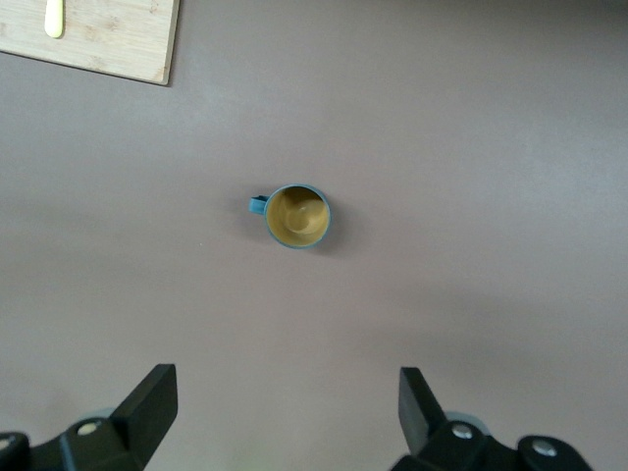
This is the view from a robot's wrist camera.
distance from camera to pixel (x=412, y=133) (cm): 54
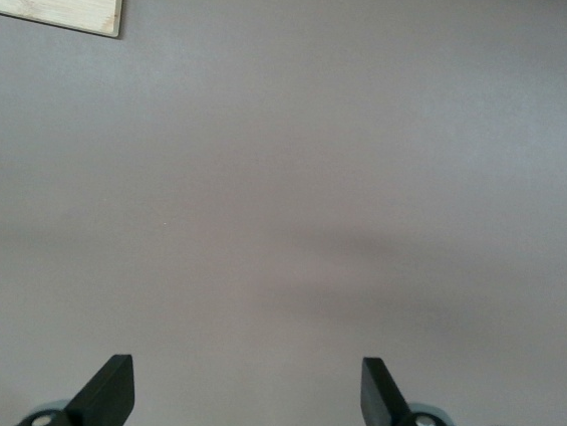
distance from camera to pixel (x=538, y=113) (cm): 52
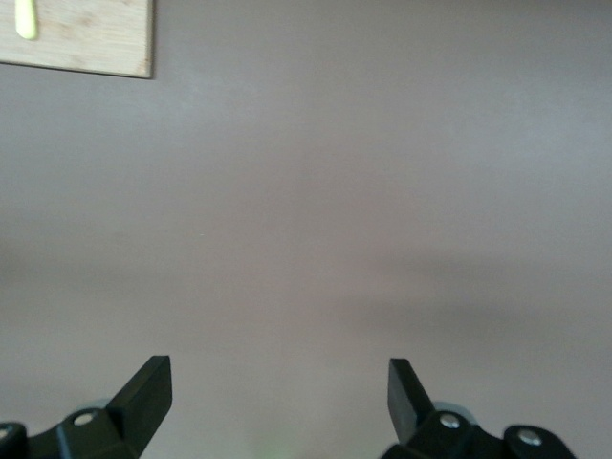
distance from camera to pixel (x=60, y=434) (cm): 10
